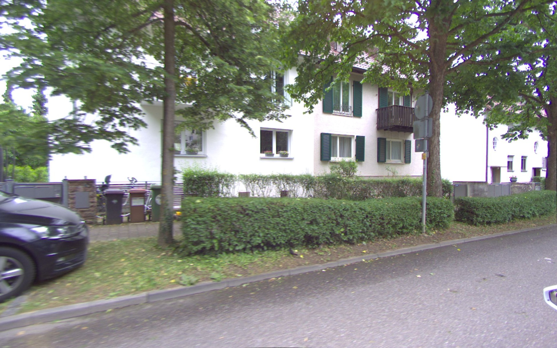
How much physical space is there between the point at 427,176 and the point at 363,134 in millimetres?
8060

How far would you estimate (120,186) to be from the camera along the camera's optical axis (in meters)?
9.19

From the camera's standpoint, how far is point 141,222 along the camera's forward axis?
7.72 meters

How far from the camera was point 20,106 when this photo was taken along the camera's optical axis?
26.6 metres

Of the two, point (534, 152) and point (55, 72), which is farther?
point (534, 152)

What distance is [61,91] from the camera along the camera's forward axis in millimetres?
3443

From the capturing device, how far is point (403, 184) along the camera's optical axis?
43.9ft

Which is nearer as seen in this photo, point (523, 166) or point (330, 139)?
point (330, 139)

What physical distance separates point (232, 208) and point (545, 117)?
14765 mm

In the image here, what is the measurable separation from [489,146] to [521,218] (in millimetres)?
15943

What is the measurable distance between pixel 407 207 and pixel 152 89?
584cm

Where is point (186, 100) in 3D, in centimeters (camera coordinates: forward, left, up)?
(605, 198, 154)

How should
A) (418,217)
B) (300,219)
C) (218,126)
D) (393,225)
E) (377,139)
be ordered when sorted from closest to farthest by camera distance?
(300,219)
(393,225)
(418,217)
(218,126)
(377,139)

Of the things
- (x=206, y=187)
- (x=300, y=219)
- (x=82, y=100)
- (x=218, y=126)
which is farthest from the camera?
(x=218, y=126)

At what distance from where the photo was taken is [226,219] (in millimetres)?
4612

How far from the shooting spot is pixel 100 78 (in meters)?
3.55

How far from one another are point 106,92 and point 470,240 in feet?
26.5

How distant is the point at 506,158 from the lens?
2460cm

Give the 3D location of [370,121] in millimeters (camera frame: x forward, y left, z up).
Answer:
(16209, -5077, 3003)

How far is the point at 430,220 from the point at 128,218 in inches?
324

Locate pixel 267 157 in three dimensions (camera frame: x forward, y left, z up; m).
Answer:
(12.77, 0.60, 0.81)

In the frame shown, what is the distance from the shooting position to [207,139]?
1145cm
